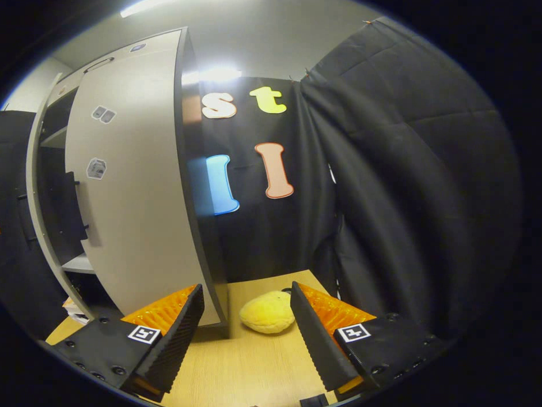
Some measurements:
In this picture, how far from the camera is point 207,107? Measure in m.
~0.803m.
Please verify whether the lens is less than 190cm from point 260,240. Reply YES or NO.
YES.
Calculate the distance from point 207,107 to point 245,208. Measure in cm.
~64.1cm.
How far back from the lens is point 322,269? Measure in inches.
~37.9in.
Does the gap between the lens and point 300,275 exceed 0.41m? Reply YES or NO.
YES.
